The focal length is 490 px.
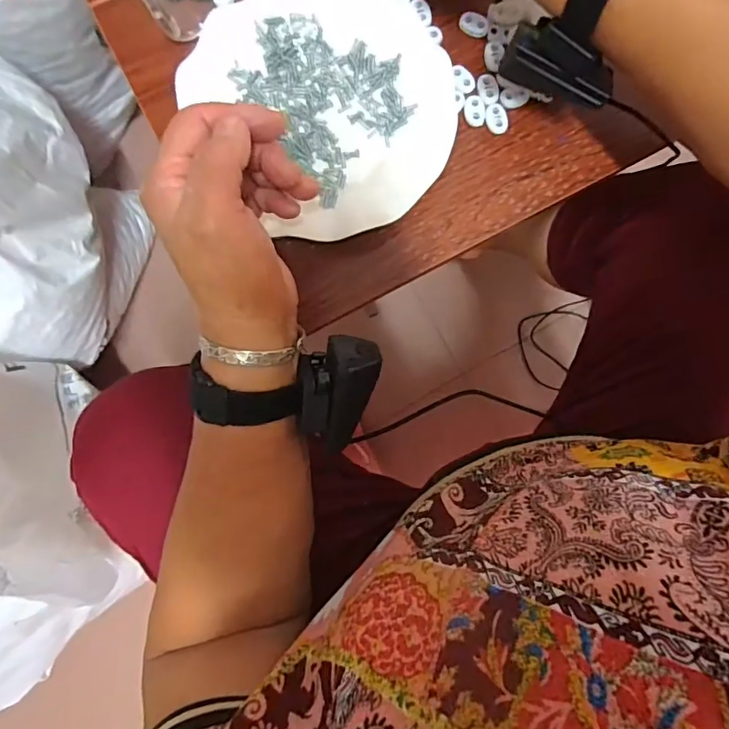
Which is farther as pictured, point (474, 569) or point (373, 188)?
point (373, 188)

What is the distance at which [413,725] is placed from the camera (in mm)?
200

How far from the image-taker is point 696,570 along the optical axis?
0.188 meters

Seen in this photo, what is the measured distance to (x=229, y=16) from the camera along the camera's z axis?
331 millimetres

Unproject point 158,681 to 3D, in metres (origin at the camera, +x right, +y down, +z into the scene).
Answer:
(-0.115, 0.178, 0.302)

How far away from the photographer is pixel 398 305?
2.886 feet

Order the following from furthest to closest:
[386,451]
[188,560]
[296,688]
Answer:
[386,451] → [188,560] → [296,688]

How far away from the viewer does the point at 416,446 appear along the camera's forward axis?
33.75 inches

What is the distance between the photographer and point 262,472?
285mm

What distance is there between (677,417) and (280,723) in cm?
34.3

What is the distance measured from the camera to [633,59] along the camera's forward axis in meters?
0.250

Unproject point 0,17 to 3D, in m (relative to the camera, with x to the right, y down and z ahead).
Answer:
(-0.406, -0.392, 0.561)

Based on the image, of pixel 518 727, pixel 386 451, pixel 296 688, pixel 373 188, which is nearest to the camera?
pixel 518 727

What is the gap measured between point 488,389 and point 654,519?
673 mm

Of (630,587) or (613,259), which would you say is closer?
(630,587)

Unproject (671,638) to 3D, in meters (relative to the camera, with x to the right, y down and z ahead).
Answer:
(0.111, 0.098, 0.174)

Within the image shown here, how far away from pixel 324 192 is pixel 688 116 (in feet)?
0.752

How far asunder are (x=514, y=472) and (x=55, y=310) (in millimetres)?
608

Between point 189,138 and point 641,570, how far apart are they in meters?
0.272

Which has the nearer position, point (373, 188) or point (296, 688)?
point (296, 688)

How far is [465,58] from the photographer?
342mm

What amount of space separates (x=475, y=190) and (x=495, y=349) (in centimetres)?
56.3

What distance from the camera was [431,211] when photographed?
1.134ft
